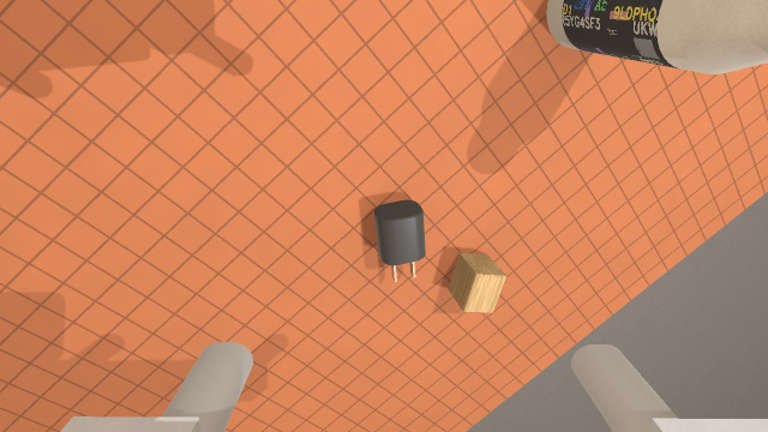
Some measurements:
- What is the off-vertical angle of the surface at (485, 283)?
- roughly 90°
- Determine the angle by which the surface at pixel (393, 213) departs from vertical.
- roughly 0°
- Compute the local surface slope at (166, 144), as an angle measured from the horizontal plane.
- roughly 0°
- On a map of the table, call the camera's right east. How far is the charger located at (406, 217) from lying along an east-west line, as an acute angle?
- roughly 85°
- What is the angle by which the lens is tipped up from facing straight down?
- roughly 30°
